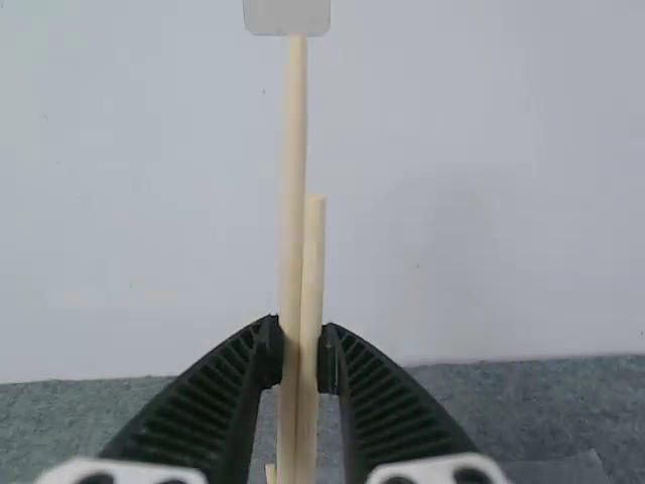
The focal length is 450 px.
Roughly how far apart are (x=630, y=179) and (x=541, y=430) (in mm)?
226

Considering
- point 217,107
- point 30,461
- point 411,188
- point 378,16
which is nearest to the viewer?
point 378,16

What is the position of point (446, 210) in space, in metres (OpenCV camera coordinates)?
(0.096, -0.027, 0.383)

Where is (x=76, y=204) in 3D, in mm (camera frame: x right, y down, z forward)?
(-213, -32, 378)

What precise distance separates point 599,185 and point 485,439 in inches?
9.27

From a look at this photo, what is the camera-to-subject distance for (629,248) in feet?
1.338

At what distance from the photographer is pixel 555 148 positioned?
35.1 centimetres

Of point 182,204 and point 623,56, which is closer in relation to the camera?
point 623,56

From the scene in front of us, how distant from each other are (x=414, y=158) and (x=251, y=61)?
14.0 centimetres

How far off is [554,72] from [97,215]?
1.220ft

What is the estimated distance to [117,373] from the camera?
1.660ft

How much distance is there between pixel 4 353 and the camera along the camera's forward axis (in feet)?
1.610

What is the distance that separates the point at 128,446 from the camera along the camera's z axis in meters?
0.078

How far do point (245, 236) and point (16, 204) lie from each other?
18.8 cm

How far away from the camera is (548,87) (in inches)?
12.68

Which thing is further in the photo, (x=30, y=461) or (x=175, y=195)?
(x=30, y=461)

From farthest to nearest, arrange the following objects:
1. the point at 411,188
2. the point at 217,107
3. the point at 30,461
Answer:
the point at 30,461
the point at 411,188
the point at 217,107

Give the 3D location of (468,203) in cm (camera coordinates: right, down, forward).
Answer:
(11.3, -3.3, 37.9)

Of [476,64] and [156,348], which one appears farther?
[156,348]

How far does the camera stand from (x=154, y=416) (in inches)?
3.33

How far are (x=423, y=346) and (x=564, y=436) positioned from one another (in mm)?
147

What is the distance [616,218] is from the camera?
389 mm

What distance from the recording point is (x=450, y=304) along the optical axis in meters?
0.446
